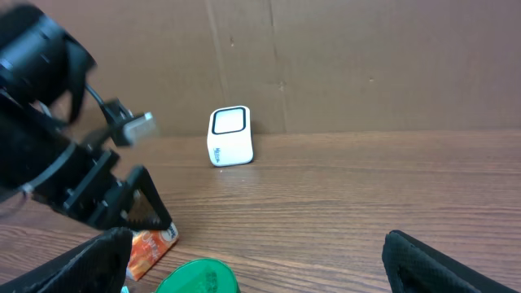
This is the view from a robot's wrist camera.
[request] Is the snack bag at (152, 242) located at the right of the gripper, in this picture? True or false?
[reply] False.
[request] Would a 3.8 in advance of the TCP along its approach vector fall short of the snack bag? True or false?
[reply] True.
